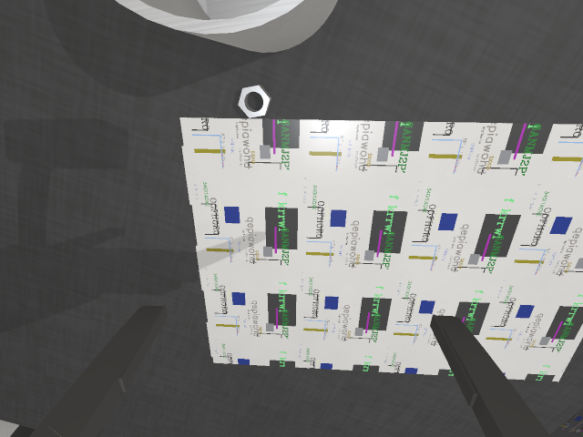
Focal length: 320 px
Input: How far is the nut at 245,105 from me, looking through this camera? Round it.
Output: around 18 centimeters
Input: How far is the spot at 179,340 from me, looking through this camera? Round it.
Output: around 27 centimeters
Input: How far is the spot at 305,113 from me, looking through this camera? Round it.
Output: around 19 centimeters
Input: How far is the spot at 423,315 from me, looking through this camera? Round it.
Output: around 25 centimeters
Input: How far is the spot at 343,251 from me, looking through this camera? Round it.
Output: around 22 centimeters
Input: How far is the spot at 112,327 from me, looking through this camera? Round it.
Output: around 27 centimeters
